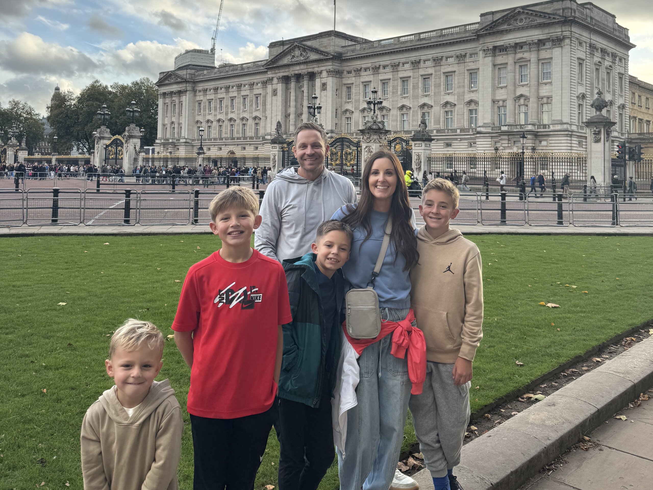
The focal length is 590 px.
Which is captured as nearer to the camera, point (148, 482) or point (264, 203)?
point (148, 482)

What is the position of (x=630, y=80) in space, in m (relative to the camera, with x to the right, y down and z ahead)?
(40.49, -21.90, 79.19)

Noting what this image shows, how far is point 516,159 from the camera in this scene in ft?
155

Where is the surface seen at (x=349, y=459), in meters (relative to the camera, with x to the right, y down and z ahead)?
(0.14, 1.24, 3.44)

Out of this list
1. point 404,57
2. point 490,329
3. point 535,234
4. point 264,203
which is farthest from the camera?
point 404,57

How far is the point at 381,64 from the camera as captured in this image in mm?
74000

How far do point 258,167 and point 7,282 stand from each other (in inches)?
1938

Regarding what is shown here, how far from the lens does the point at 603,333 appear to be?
7.23m

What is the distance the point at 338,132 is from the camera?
7712 centimetres

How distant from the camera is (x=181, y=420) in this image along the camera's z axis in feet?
9.54

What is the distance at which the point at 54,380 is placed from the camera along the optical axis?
5234mm

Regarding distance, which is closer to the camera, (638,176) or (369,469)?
(369,469)

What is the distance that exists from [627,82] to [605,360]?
72.6 m

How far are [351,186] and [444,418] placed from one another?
1701 mm

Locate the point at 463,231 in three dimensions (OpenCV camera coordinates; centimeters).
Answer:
(398, -40, 1722)

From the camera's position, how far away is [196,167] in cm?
7831

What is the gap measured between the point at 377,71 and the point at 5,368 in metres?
73.2

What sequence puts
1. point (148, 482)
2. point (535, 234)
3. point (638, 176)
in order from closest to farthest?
point (148, 482) → point (535, 234) → point (638, 176)

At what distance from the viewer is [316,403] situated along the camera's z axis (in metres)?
3.31

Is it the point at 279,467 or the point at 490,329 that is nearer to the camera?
the point at 279,467

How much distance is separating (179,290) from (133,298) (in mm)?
800

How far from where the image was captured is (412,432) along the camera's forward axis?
15.5ft

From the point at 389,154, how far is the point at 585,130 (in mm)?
63676
